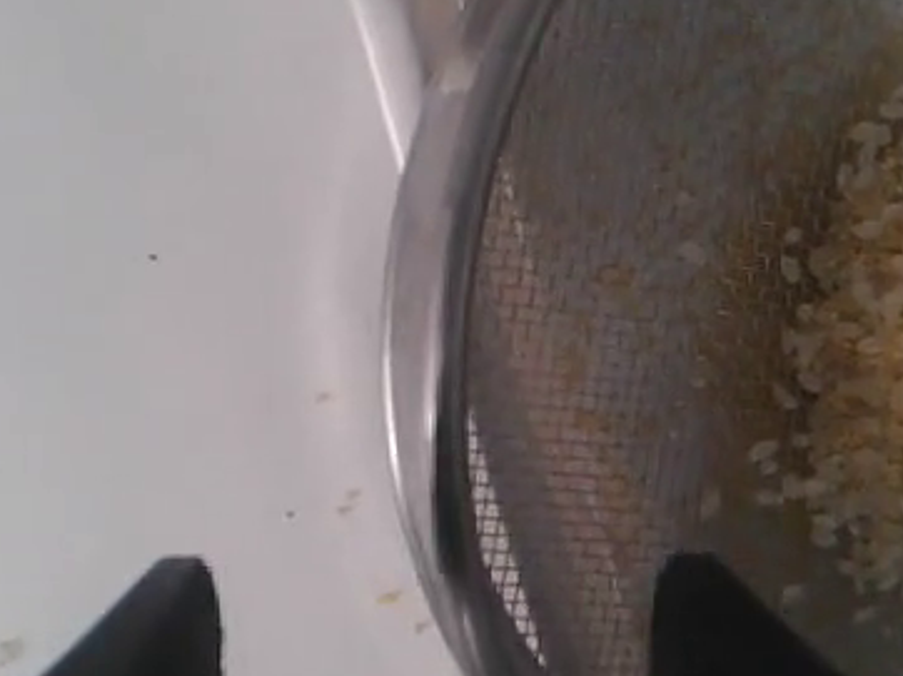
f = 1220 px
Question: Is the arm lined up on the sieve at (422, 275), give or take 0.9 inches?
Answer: yes

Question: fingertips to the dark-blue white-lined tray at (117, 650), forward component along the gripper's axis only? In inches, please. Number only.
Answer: not in the image

